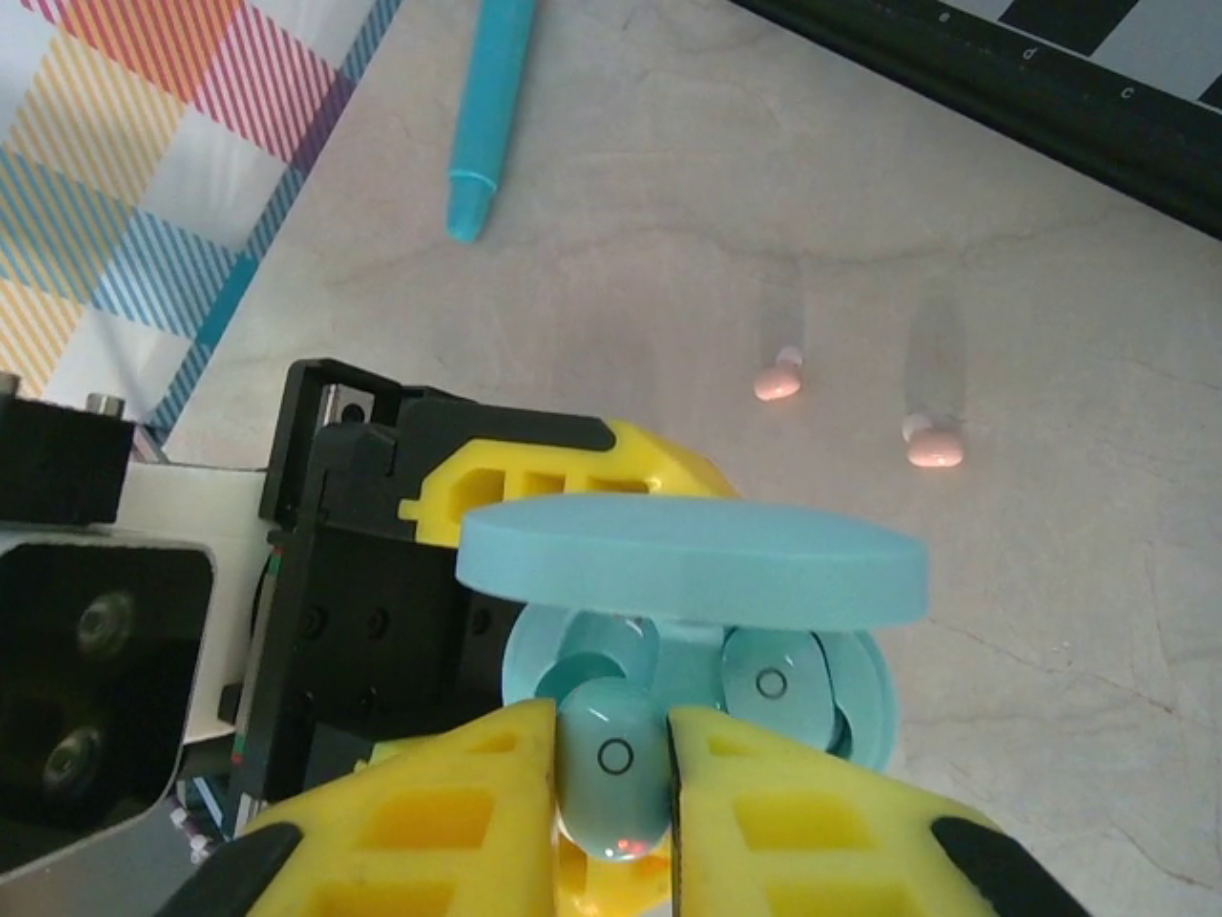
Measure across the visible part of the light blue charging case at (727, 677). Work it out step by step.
Real span ≈ 5.8 cm
Edges: (503, 677), (888, 677)
Span in the image = 888 - 503 = 385 px
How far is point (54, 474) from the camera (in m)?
0.10
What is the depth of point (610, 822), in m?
0.08
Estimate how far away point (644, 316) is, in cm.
40.1
